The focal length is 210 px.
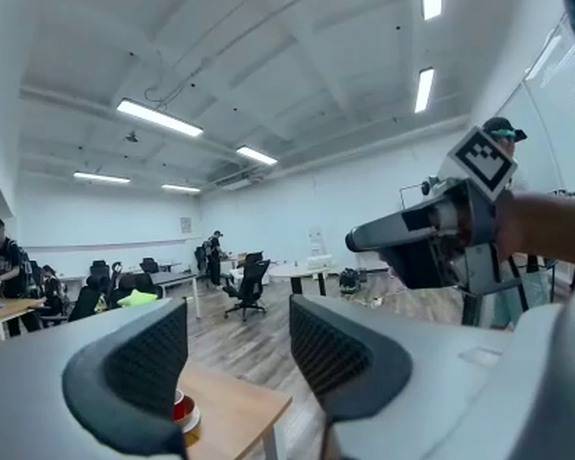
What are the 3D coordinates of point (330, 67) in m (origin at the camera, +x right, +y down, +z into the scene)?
(0.862, -2.697, 2.961)

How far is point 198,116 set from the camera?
10.912 ft

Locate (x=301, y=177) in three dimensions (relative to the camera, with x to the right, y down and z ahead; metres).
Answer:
(0.403, -1.403, 5.588)

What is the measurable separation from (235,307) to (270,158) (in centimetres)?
302.2

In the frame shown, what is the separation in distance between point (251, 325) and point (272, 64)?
4010 millimetres

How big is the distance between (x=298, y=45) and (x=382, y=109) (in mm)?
2763

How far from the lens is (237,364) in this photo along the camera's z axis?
78.13 inches

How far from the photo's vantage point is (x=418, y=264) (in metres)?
0.22

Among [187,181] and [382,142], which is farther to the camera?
[187,181]

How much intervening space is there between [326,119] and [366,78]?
1.43 metres

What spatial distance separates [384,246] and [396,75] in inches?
191.97

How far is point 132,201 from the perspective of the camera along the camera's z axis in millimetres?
4968

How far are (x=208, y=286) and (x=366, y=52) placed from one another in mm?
6465

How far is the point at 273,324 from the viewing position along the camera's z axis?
300.5 centimetres

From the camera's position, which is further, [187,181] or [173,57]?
[187,181]

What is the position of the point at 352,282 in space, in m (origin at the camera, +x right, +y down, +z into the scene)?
(1.189, 0.948, 3.831)

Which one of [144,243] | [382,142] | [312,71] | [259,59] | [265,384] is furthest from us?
[144,243]

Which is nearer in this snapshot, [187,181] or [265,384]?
[265,384]

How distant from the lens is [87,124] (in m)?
2.30

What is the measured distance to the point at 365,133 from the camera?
4525 millimetres

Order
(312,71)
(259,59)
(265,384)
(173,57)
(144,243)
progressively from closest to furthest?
(265,384) < (173,57) < (259,59) < (312,71) < (144,243)

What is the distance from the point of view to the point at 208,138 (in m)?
4.15

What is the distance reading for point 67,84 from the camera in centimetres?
141.9
